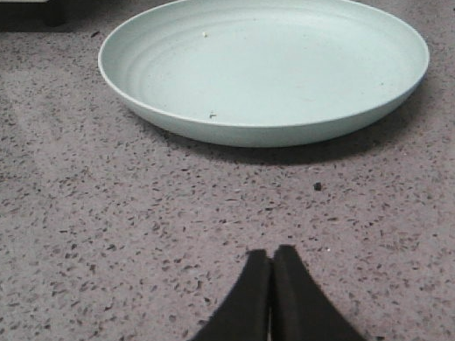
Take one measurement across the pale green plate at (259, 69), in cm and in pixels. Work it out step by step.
True size ~ 18.4 cm
Edges: (101, 69), (425, 69)
Size in the image = 425 - 101 = 324 px
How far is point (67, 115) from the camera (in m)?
0.251
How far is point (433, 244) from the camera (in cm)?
17.5
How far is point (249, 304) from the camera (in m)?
0.084
